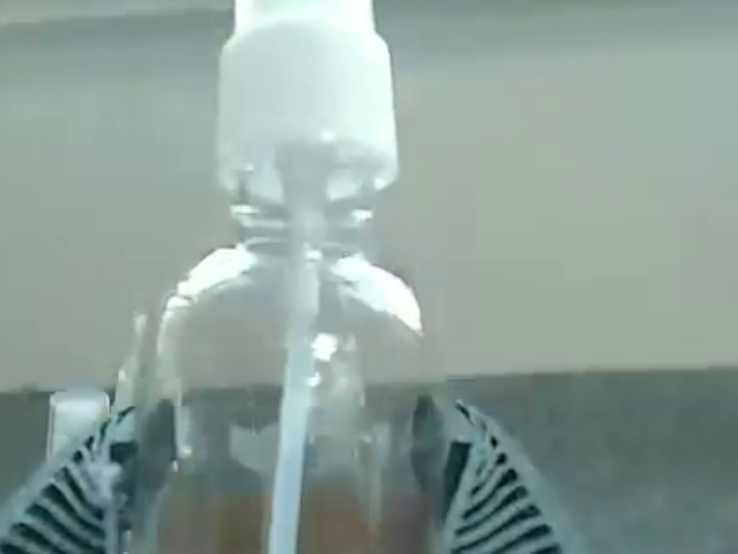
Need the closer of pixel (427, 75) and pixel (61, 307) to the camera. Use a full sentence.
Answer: The nearer to the camera, of pixel (427, 75) and pixel (61, 307), is pixel (427, 75).
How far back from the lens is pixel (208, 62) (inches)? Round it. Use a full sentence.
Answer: The range from the camera to pixel (208, 62) is 17 inches.
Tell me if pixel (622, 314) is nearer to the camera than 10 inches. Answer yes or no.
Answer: No
